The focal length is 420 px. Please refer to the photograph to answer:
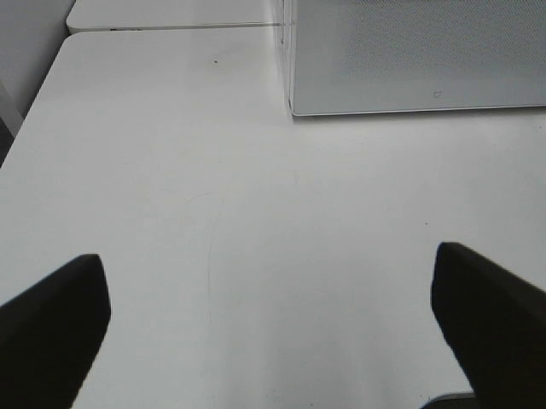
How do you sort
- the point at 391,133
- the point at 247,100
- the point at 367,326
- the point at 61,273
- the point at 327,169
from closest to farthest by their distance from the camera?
the point at 61,273 < the point at 367,326 < the point at 327,169 < the point at 391,133 < the point at 247,100

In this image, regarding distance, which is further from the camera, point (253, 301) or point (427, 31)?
point (427, 31)

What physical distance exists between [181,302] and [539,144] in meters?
0.45

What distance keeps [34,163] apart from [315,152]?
0.33 m

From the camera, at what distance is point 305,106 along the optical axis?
512 mm

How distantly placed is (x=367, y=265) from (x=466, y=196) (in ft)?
0.47

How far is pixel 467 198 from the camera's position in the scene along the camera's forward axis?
45.3 cm

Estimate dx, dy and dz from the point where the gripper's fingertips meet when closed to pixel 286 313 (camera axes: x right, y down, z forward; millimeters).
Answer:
(13, 81, 250)

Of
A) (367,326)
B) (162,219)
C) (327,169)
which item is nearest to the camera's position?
(367,326)

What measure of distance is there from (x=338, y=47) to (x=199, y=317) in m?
0.31

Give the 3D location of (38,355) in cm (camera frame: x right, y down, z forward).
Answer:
(-4.8, 3.5, 8.9)

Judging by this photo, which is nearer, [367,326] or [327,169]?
[367,326]

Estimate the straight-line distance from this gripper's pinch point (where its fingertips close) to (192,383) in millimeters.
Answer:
256

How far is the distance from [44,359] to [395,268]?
352 mm

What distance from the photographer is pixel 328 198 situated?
455 millimetres

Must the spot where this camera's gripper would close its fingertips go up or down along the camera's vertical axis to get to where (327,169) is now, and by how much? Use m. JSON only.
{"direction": "up", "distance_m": 0.050}

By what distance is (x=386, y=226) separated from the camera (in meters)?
0.43

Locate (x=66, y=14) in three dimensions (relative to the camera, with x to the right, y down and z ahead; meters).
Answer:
(-0.347, -0.289, 0.718)

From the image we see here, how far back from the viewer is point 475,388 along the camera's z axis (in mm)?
103

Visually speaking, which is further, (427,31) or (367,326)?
(427,31)

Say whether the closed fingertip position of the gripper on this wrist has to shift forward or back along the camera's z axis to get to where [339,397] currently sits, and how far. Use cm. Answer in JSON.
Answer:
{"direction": "forward", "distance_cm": 20.7}

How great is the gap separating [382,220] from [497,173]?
0.15m

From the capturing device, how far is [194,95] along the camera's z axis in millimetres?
578

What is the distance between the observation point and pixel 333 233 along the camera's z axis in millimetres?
427

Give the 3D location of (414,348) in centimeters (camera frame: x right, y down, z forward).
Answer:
(11.8, 13.5, 35.0)

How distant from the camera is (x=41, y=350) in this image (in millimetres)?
89

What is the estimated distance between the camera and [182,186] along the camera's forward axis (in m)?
0.47
